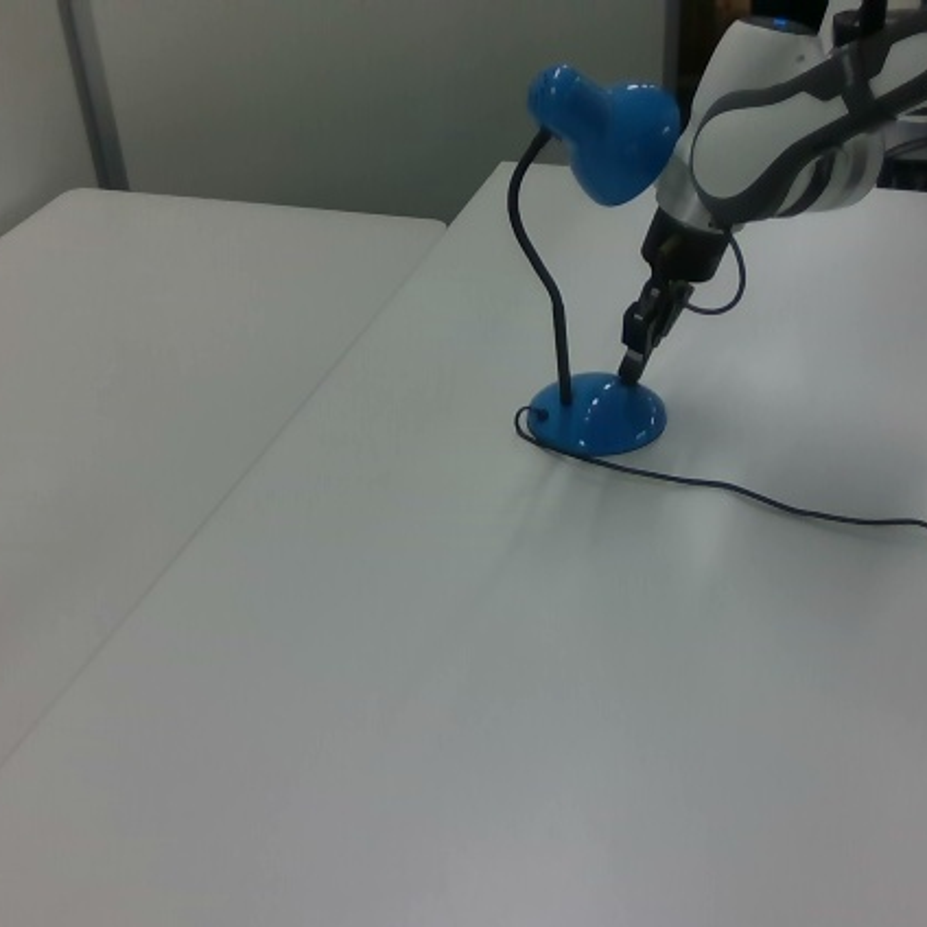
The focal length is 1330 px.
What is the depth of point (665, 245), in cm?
123.0
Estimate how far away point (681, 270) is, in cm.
123.5
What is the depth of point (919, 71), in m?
0.947
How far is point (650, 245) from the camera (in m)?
1.244
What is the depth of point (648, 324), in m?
1.246
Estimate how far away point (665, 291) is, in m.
1.248
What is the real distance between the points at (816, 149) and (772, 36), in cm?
15.6
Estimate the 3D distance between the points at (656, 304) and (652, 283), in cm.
2.1
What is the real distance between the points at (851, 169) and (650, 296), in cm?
22.6
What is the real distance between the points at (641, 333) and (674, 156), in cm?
16.4
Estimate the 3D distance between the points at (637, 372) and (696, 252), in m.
0.151
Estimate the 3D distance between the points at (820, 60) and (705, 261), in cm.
20.0
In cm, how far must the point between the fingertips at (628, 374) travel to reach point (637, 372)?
1.5
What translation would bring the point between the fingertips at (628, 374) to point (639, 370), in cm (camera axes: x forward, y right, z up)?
-1.5, 0.9, 0.3
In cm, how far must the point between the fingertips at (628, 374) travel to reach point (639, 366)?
2.0
